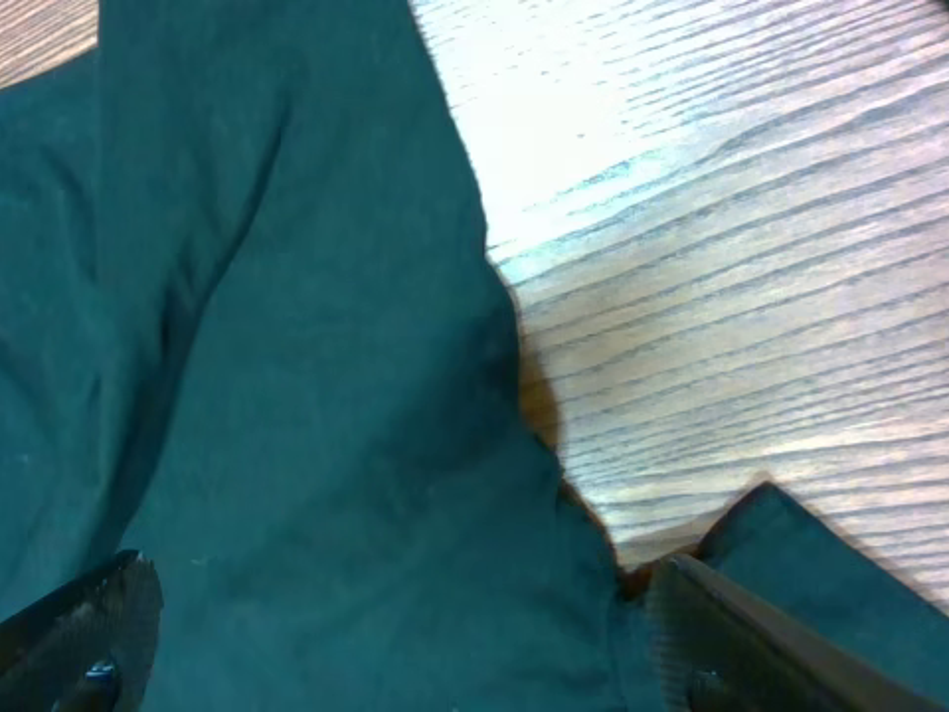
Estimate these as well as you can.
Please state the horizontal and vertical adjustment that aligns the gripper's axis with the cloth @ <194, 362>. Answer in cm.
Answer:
The in-plane displacement from the gripper axis to the cloth @ <194, 362> amounts to 9.5 cm left and 5.4 cm down.
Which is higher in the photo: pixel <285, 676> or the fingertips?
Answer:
In the photo, the fingertips appear higher than pixel <285, 676>.
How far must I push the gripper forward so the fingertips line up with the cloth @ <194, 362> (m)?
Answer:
Around 0.191 m to go.
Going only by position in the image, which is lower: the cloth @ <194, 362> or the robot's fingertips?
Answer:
In the image, the robot's fingertips appear lower than the cloth @ <194, 362>.
